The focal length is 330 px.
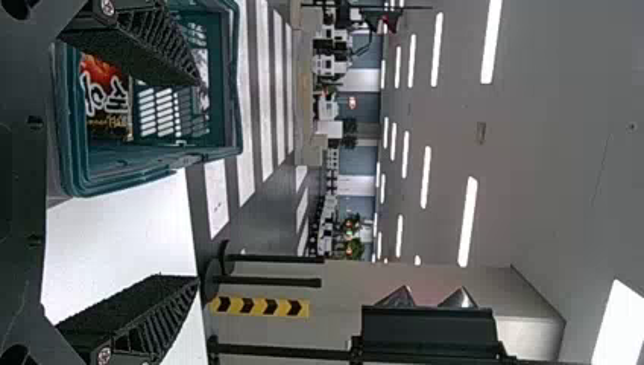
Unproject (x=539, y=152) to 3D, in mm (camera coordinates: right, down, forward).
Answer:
(1846, -238, 2772)

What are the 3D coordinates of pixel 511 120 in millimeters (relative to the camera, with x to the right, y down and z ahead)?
(1884, -599, 3266)

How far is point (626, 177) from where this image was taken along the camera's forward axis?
190.7 centimetres

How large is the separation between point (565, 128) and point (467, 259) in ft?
7.592

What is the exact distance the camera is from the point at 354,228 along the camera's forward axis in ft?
35.047

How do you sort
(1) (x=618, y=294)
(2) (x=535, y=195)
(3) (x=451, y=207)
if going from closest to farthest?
(1) (x=618, y=294) < (2) (x=535, y=195) < (3) (x=451, y=207)

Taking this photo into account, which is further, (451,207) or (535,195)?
(451,207)

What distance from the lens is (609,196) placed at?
201.8 cm

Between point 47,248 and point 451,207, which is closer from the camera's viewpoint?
point 47,248

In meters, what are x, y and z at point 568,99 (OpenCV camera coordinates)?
(1.831, -0.604, 2.423)

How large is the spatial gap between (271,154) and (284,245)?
77.46 inches

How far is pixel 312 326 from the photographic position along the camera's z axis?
2.573 m

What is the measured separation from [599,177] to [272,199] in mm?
3713

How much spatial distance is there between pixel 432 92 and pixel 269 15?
345.8 cm

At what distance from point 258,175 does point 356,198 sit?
25.115 ft

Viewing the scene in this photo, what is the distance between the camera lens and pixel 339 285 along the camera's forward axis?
2.864 metres

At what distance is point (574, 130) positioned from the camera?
2351mm

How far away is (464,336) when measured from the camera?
174.2cm

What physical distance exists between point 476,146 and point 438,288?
2105mm

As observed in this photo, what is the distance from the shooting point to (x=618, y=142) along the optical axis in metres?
1.971

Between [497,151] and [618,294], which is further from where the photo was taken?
[497,151]

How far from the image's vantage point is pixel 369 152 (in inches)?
437.06

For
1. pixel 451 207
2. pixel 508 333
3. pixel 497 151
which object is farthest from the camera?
pixel 451 207
